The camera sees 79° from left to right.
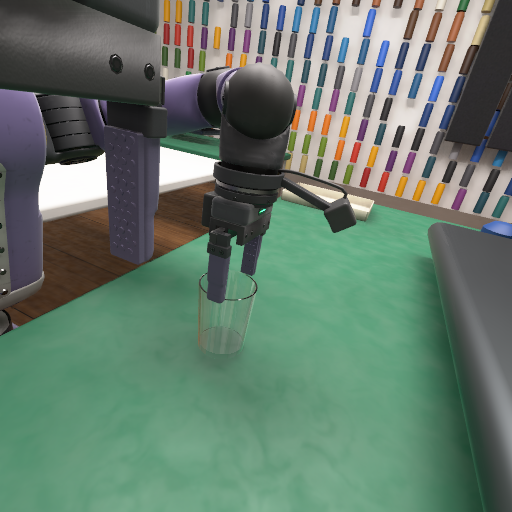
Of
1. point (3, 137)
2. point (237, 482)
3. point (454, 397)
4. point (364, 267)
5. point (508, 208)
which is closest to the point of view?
point (237, 482)

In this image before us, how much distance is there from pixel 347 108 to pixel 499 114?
1144 millimetres

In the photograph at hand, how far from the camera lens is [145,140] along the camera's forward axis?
0.381 ft

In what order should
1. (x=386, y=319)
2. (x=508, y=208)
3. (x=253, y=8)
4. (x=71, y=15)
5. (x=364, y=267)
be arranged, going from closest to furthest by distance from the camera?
(x=71, y=15), (x=386, y=319), (x=364, y=267), (x=508, y=208), (x=253, y=8)

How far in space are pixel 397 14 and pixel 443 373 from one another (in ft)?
10.230

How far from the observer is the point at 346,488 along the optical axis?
26.2cm

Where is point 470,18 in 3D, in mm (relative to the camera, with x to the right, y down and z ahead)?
(1627, -1801, 2342)

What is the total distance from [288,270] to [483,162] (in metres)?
2.840

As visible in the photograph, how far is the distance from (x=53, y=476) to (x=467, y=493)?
34.7 centimetres

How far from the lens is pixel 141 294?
1.528ft

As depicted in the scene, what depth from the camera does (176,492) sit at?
24.0 cm

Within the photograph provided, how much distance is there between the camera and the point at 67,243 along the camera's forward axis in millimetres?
2197

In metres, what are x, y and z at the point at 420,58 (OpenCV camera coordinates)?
(1.311, -1.574, 2.461)

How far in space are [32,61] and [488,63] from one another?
3.090m

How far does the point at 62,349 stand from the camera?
350 mm

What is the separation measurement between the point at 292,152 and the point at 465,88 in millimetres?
1512

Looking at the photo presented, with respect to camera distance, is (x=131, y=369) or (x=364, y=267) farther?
(x=364, y=267)

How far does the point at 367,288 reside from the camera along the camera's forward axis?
1.942 ft

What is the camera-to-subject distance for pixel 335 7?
2.580 metres

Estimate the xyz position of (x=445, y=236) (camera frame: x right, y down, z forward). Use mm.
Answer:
(391, -40, 638)

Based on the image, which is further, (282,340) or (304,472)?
(282,340)

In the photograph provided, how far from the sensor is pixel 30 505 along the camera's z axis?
0.220 m

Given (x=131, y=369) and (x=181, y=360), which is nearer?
(x=131, y=369)
